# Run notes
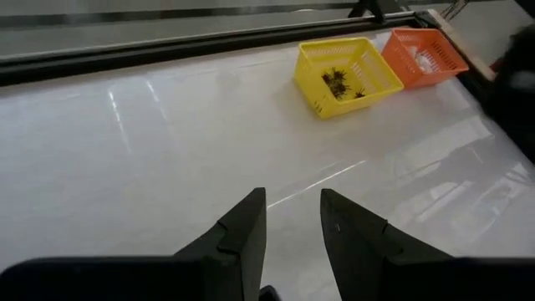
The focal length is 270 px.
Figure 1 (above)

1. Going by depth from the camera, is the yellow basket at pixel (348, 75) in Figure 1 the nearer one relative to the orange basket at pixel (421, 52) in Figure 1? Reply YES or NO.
YES.
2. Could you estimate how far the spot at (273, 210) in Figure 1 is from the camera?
31.9 cm.
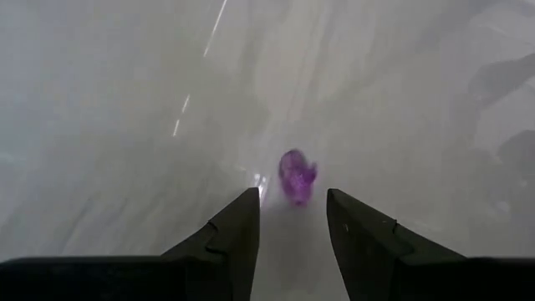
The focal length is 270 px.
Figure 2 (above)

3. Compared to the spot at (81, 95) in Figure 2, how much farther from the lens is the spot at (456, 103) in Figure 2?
4.7 cm.
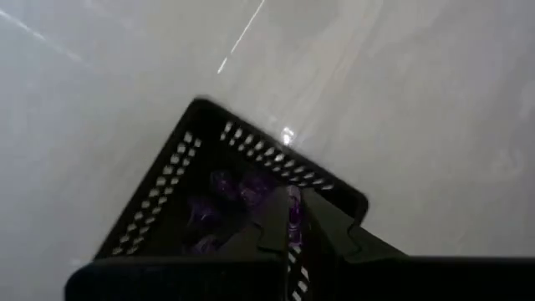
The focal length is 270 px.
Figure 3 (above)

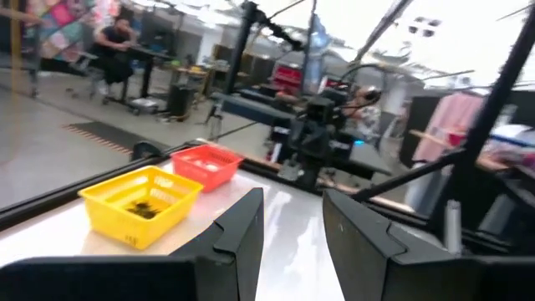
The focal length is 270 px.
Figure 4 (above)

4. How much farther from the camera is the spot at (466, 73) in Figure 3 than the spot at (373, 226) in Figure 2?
15.6 cm.
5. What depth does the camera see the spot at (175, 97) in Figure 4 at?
439.7 cm.
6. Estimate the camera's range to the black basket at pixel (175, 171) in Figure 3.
16.1 cm.
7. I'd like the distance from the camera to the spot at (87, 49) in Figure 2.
11.3 cm.
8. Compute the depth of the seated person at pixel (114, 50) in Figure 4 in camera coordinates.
398.8 cm.
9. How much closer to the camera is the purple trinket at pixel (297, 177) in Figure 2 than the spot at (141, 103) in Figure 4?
418.7 cm.
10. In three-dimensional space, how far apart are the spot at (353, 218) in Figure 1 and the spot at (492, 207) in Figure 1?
51.4 cm.
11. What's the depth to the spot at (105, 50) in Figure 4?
398.5 cm.
